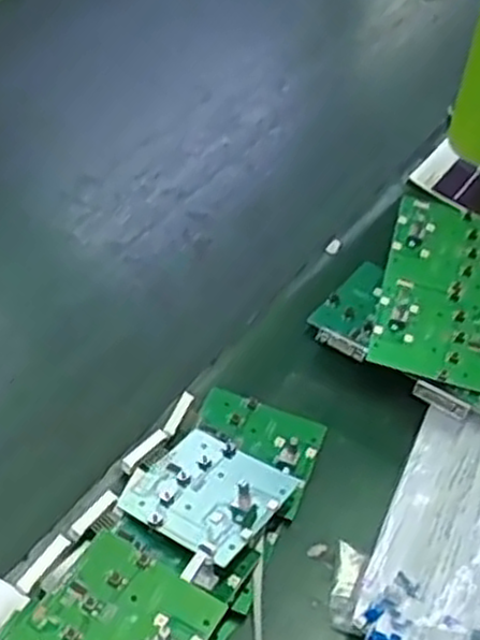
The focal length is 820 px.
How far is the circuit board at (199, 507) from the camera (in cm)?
47.1
